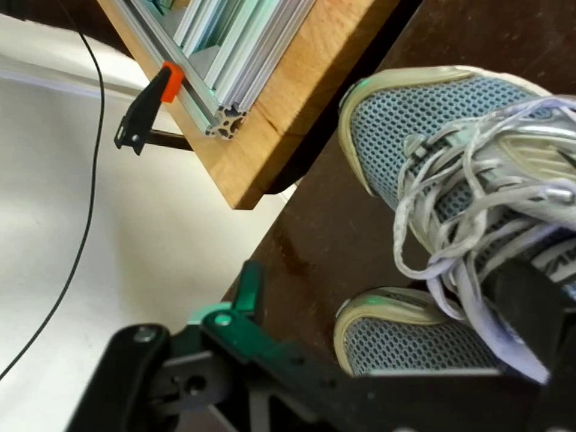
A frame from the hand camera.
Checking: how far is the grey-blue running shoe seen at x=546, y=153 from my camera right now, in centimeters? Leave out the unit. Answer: 18.6
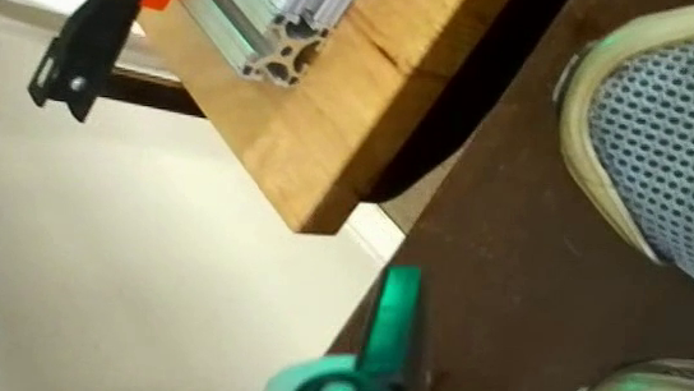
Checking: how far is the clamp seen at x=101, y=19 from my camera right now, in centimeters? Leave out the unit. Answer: 47.7
